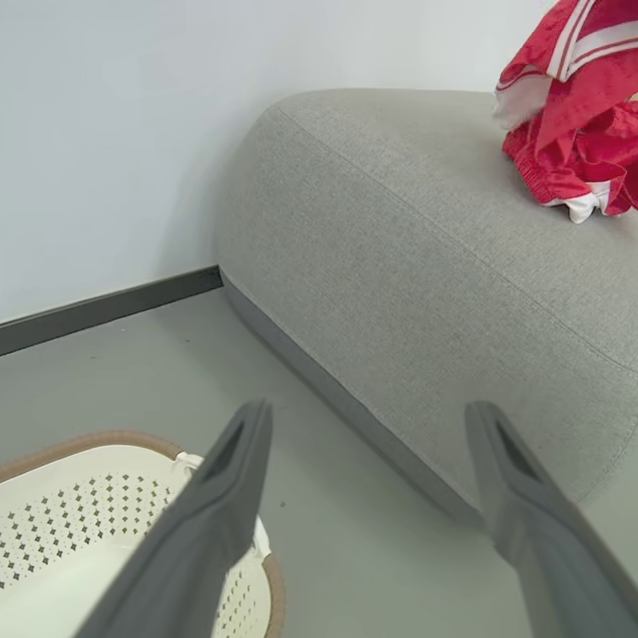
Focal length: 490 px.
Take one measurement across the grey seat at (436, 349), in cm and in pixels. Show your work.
Physical size ~ 36.8 cm
Edge pixels: (395, 464), (505, 157)
Size in pixels = sqrt((505 - 395)**2 + (464 - 157)**2) = 326 px
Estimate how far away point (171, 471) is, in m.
0.401
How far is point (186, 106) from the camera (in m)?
0.521
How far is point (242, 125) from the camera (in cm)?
59.2
